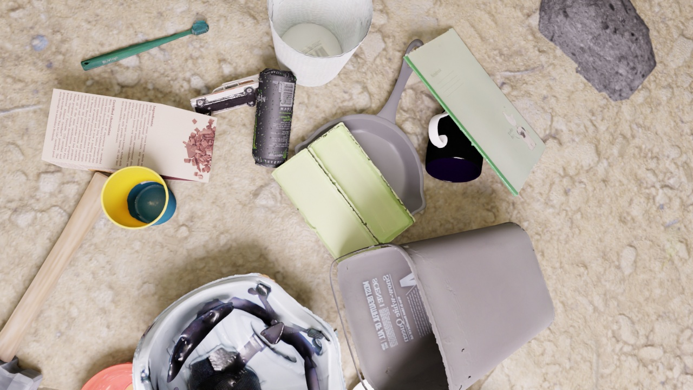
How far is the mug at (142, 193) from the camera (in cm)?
66.0
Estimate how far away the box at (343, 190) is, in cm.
72.6
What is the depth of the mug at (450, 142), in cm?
74.7
